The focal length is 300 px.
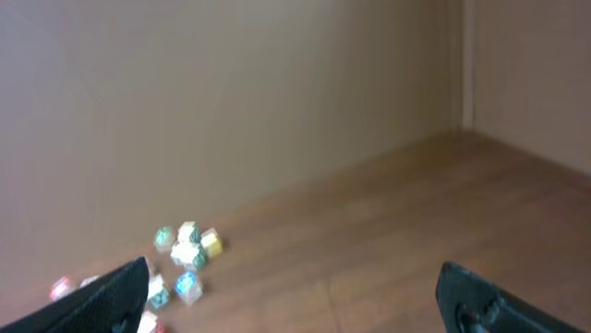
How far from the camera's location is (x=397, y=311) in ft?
1.252

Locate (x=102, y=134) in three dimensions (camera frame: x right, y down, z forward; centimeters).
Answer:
(-36.4, -5.9, 56.7)

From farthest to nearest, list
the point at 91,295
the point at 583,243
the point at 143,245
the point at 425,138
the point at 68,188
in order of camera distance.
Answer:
the point at 425,138 > the point at 143,245 > the point at 68,188 > the point at 583,243 > the point at 91,295

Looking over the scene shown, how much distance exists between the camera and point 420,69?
0.664 m

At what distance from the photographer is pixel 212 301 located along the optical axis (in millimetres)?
479

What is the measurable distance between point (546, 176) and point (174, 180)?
704 mm

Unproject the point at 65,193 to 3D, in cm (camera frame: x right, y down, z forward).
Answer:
(-45.7, 5.6, 59.6)

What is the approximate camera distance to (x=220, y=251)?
0.579 meters

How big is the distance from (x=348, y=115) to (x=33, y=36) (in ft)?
1.916

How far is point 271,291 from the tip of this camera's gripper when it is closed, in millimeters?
403

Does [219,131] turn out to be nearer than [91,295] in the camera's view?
No

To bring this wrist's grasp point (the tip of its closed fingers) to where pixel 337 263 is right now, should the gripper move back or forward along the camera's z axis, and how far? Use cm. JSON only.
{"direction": "forward", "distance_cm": 38.3}

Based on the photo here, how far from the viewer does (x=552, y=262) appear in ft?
1.250

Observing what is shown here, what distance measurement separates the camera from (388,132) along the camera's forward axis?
71.0cm

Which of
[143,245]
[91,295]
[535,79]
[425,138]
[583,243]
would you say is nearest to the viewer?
[91,295]

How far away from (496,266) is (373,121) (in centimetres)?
38.5

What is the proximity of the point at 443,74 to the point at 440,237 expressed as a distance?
0.404 metres

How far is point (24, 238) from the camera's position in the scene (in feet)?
2.013

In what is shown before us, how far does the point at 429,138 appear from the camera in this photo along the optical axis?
73.4cm

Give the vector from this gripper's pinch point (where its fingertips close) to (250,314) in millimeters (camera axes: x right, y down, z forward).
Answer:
(-61, 184, 343)

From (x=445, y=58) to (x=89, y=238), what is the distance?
88.1cm

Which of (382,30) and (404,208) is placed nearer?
(404,208)

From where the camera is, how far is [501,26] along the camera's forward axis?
57.1 centimetres

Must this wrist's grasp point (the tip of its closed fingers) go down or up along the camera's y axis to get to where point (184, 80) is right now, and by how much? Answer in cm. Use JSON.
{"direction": "up", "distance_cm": 19.4}

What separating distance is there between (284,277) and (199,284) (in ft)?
0.479

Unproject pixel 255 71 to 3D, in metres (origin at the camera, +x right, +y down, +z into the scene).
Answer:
(-0.073, -0.184, 0.586)

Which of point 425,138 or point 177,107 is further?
point 425,138
